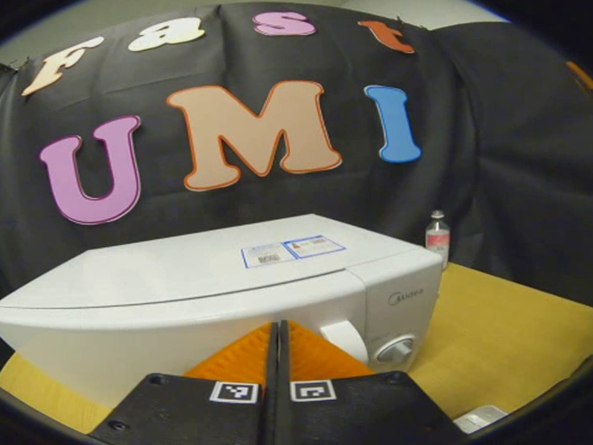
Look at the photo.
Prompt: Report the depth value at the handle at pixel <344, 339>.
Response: About 13.5 cm

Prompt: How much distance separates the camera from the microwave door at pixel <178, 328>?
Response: About 11.8 cm

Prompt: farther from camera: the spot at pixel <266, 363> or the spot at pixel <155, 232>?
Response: The spot at pixel <155, 232>

